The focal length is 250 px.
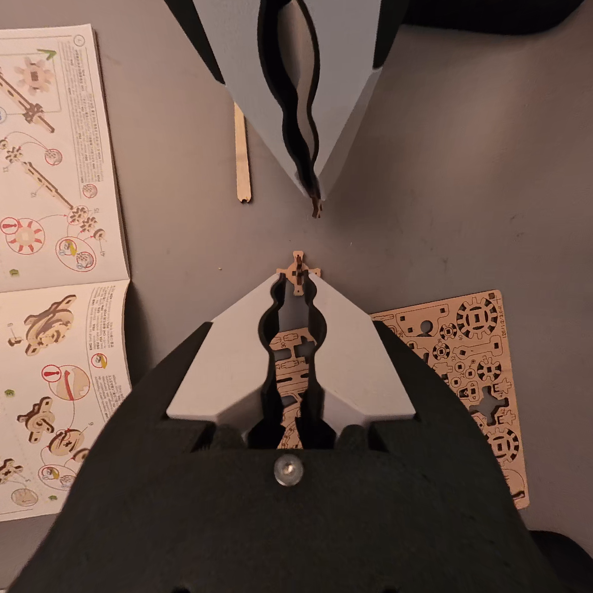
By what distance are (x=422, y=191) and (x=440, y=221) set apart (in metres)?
0.025

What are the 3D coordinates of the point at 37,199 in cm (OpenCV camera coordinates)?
(-15.8, -5.9, 15.2)

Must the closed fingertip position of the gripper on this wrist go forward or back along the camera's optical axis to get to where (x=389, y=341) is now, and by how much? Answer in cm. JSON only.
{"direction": "back", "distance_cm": 6.7}

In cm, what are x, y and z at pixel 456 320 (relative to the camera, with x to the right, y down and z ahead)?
(11.3, 1.7, 17.5)

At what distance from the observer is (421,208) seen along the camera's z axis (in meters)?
0.171

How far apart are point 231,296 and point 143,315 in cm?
5.7

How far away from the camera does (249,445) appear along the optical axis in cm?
16.9

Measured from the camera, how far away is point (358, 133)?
0.166m

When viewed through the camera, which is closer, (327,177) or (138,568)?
(138,568)

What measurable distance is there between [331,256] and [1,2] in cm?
24.6

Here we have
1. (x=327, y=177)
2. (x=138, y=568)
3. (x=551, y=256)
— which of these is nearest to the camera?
(x=138, y=568)

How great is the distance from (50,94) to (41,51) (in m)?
0.025

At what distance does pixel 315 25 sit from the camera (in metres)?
0.077

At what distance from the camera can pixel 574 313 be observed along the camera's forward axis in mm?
183

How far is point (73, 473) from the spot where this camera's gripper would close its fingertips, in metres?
0.189

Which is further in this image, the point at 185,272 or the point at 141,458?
the point at 185,272

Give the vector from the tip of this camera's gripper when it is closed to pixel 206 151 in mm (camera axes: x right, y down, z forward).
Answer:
(-57, -78, 6)

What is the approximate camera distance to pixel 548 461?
0.615ft

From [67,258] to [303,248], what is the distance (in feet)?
0.484

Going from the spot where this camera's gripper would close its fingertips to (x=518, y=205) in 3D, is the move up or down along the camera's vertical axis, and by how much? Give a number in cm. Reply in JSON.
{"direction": "up", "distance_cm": 5.0}

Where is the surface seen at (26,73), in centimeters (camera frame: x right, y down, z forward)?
(-16.2, -13.3, 14.9)

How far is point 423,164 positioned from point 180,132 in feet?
0.528

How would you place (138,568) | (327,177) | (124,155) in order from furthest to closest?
(124,155)
(327,177)
(138,568)

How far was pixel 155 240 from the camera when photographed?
0.526ft

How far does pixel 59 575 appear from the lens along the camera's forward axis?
0.126ft

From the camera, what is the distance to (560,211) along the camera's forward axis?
0.178m

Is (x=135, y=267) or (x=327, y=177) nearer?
(x=327, y=177)
